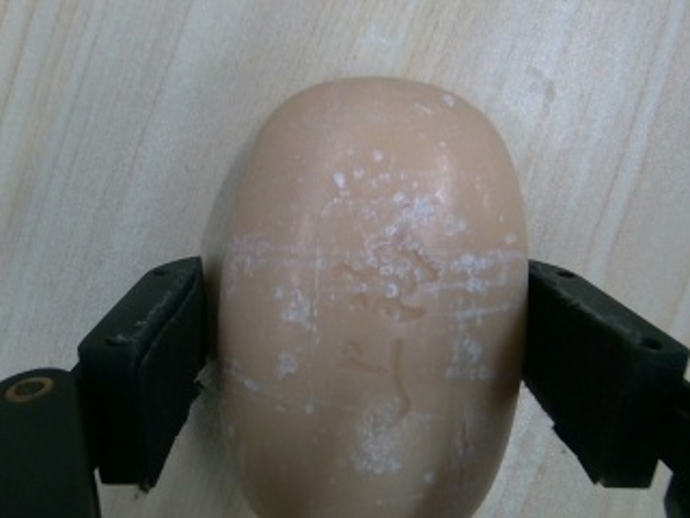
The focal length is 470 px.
What's the camera depth reading for point <130, 145>? Looks like 102 mm.
Find how much deeper point <184, 475> is than point <443, 421> in this image. That's about 33 mm.
I need the actual distance from point <184, 475> to point <574, 72>, not the on-screen one. The distance is about 129 mm.
how far away is point <443, 421> from point <130, 145> I get 86 mm.
what is distance between point <7, 350> and point <535, 318> roughly 113 mm
